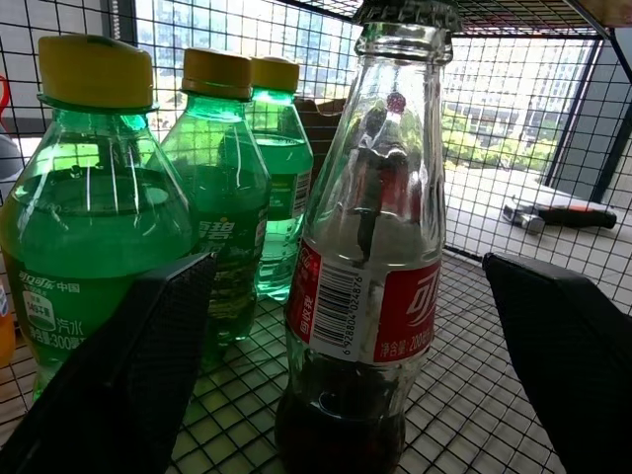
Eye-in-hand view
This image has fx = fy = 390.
Q1. distance camera the green bottles at column 148, row 188
[A] 8.4 in
[B] 5.1 in
A1. B

Q2. Estimate depth: point column 243, row 246.
[A] 2.7 in
[B] 7.6 in
[C] 12.8 in
[D] 4.5 in
A2. B

Q3. I need to know: is point column 314, row 304 nearer the camera than point column 243, row 99 is?
[A] Yes
[B] No
A3. A

Q4. the depth at point column 177, row 283?
[A] 1.9 in
[B] 3.0 in
A4. B

Q5. Which is closer to where the photo was taken from, point column 147, row 186 or point column 255, row 409?
[A] point column 255, row 409
[B] point column 147, row 186
A5. B

Q6. So how far away from us is point column 357, row 359 in this picture?
[A] 10.8 in
[B] 5.1 in
A6. B

Q7. So how far is point column 147, row 186 from point column 243, row 99?
[A] 0.7 in
[B] 1.4 in
[C] 2.9 in
[D] 5.9 in
A7. C

